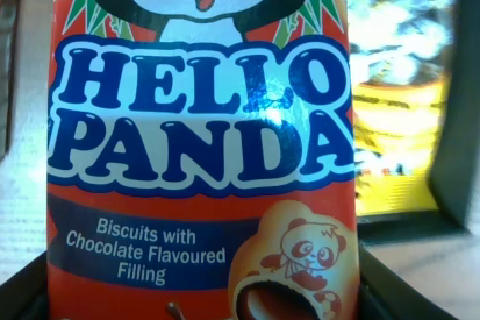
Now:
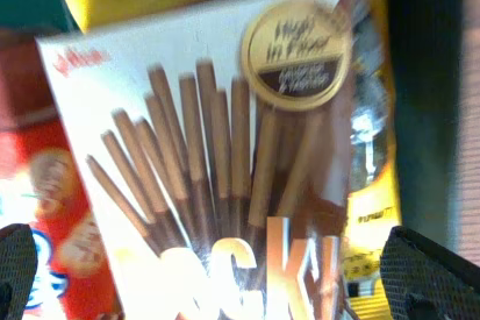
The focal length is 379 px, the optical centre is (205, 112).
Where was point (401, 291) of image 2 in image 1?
on the gripper
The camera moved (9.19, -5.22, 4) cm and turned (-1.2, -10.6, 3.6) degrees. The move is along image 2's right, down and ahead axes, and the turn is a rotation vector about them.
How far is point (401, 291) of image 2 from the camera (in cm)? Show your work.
In image 1: it moves with the camera, so can't triangulate
Depth ~ 8.6 cm
